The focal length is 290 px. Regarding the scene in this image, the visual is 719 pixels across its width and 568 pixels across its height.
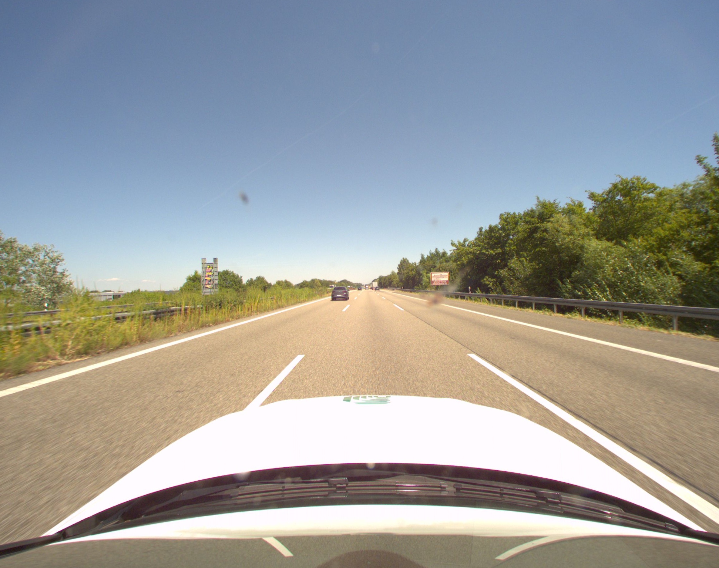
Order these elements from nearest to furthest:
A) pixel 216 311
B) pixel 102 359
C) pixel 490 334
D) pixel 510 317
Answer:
pixel 102 359
pixel 490 334
pixel 510 317
pixel 216 311

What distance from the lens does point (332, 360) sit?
602 centimetres

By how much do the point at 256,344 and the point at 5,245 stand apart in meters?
40.6

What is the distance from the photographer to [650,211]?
1717 centimetres

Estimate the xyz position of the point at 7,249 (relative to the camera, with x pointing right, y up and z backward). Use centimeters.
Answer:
(-3750, 358, -3176)

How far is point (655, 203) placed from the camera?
16309 millimetres

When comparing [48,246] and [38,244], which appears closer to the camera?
[48,246]

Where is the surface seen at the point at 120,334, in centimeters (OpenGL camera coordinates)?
(-653, -137, -811)

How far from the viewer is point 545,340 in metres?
7.86

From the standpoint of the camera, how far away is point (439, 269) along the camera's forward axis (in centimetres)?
5296

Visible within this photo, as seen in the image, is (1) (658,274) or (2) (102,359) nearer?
(2) (102,359)

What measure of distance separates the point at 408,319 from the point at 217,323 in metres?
8.39

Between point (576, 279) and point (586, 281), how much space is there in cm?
56

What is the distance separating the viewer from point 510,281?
2800 centimetres

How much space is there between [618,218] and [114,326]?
27.8 m

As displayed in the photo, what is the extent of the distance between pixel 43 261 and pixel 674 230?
5223cm

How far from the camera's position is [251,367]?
5647mm

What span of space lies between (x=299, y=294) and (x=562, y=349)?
90.1 feet

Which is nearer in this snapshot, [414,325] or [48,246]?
[414,325]

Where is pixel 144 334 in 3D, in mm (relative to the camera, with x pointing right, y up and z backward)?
(-6283, -1460, -8684)

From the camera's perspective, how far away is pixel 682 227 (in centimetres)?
1473

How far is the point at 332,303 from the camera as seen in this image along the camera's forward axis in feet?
88.4

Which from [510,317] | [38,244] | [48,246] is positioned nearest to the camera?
[510,317]
